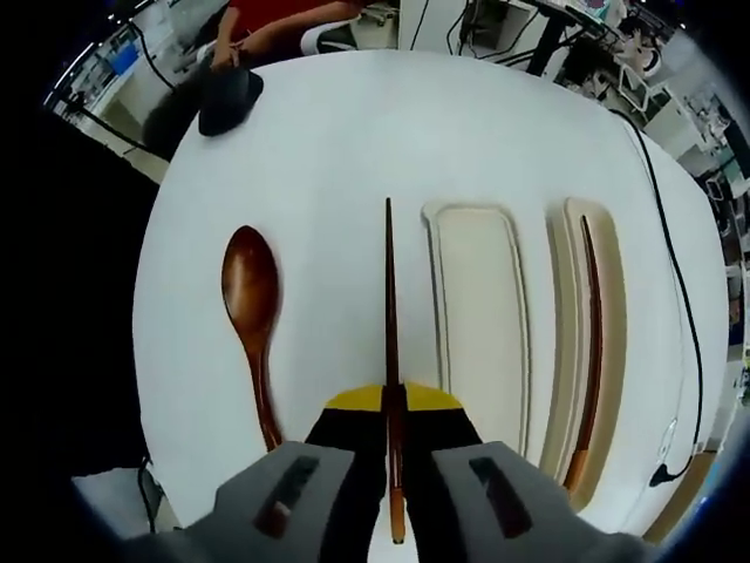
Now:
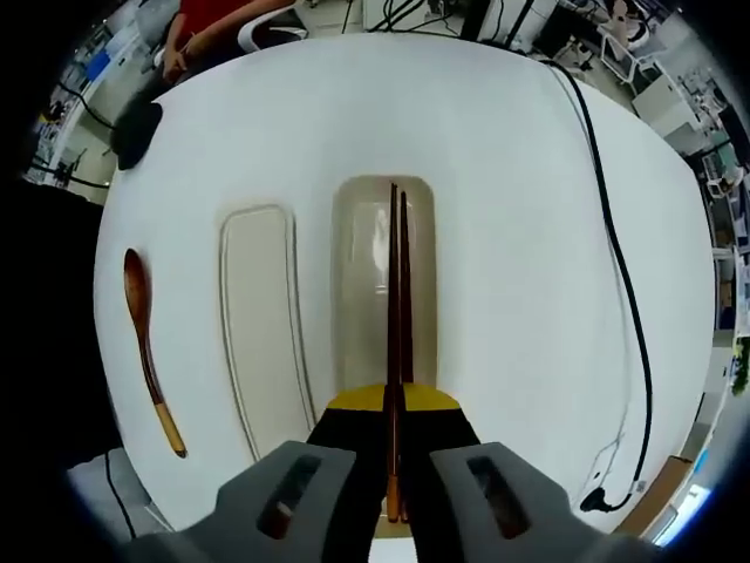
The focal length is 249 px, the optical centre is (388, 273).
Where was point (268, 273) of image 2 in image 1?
[497, 274]
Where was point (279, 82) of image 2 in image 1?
[438, 87]
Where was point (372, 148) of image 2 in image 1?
[549, 174]
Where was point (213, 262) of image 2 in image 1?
[418, 257]
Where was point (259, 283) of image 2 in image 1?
[487, 284]
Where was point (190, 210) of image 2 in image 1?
[363, 192]
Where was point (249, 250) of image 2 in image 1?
[470, 248]
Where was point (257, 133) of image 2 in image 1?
[439, 130]
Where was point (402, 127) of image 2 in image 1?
[561, 161]
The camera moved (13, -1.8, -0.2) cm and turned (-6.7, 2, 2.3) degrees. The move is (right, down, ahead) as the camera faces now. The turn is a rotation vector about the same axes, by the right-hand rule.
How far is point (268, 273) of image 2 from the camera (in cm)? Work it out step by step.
Same point in image 1: (497, 274)
Lens distortion: too large to triangulate
Estimated depth ≈ 13.7 cm
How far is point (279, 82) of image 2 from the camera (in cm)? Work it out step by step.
Same point in image 1: (438, 87)
Lens distortion: too large to triangulate
Estimated depth ≈ 15.7 cm
